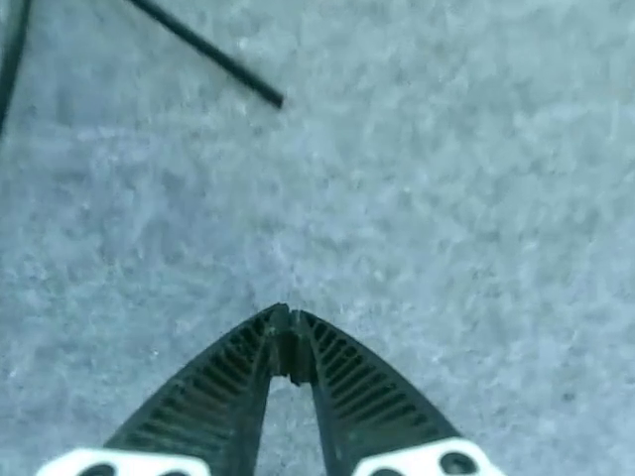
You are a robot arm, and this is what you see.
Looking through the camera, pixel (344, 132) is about 14.6 cm away.
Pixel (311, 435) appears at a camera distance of 14.1 cm.
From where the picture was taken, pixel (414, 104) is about 14.6 cm away.
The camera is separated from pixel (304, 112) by 14.7 cm.
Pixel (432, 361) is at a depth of 14.1 cm.
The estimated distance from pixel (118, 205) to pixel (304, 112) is 6.8 cm.
